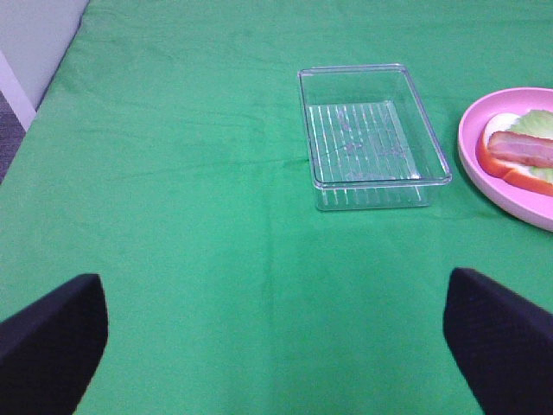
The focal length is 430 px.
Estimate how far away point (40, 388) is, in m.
0.089
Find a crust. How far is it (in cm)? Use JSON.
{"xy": [490, 164], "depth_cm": 46.3}
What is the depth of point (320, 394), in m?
0.332
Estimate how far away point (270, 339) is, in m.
0.359
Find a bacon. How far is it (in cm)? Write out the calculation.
Location: (507, 146)
Edges: (518, 162), (524, 134)
Size in the image = sqrt((524 - 518)^2 + (162 - 134)^2) = 29 px
Physical size: about 3.1 cm
Depth = focal length * physical size / size in the image = 430 * 3.1 / 29 = 46.0 cm
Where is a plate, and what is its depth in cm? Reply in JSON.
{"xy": [530, 207], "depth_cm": 43.9}
